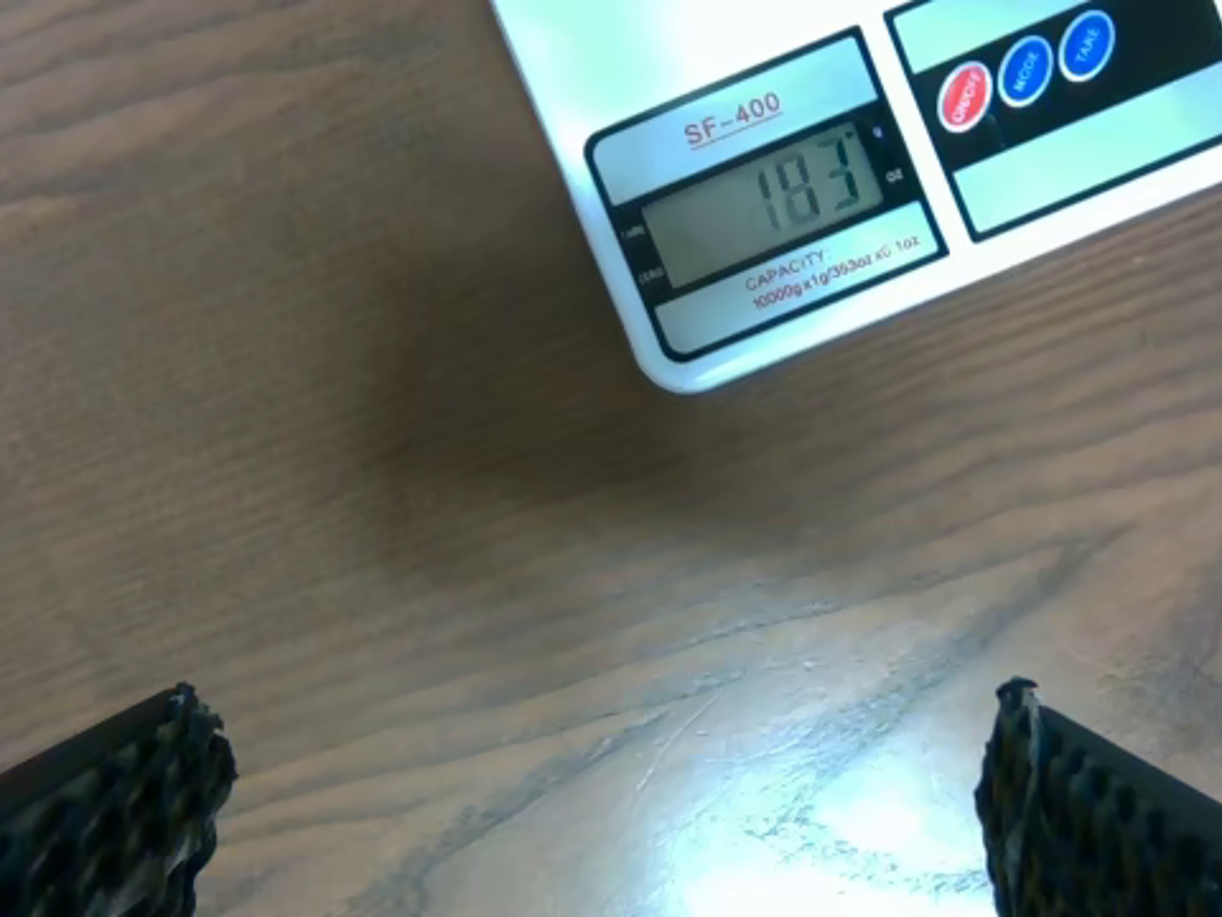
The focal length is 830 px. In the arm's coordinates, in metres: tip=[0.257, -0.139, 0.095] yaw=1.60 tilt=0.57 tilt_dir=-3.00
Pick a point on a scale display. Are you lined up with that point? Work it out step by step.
Scale display: pixel (780, 217)
Where the gripper would land: (629, 646)
Error right in the picture ≈ 0.034 m
Error up in the picture ≈ 0.097 m
Picture right, in the arm's axes = (cos(yaw), sin(yaw)) = (cos(1.60), sin(1.60)) = (-0.029, 1.000)
Picture up, in the arm's axes = (-sin(yaw), cos(yaw)) = (-1.000, -0.029)
Move = error right × picture right + error up × picture up = 0.034 × (-0.029, 1.000) + 0.097 × (-1.000, -0.029) = (-0.098, 0.031) m
Goal = tip + move = (0.257, -0.139) + (-0.098, 0.031) = (0.159, -0.108) m
Length of the move = √((-0.098)² + 0.031²) = 0.103 m
Lined up (within 0.02 m)? 0.103 ≥ 0.02, so no
